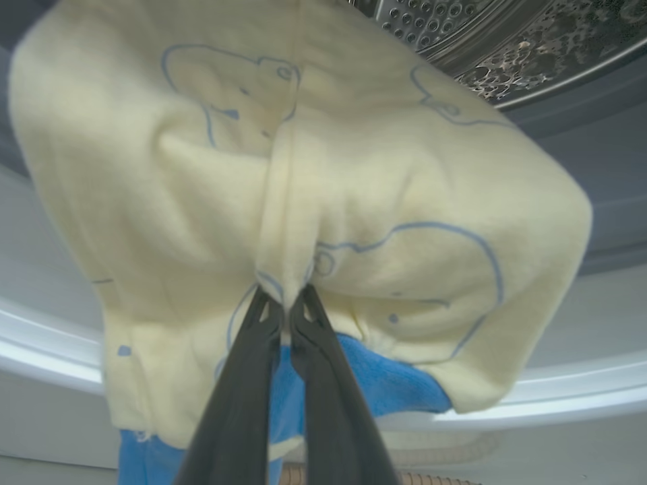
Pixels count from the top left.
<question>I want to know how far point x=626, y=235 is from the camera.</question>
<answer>Roughly 92 mm.</answer>
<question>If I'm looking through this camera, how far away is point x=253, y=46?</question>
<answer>Roughly 121 mm.</answer>
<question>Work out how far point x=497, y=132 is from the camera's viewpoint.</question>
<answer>Roughly 101 mm.</answer>
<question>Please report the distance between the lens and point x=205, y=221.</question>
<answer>Roughly 81 mm.</answer>
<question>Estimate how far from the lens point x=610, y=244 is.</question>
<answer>Roughly 93 mm.</answer>
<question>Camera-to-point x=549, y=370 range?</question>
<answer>Roughly 149 mm.</answer>
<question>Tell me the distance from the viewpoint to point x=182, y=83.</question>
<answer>Roughly 88 mm.</answer>
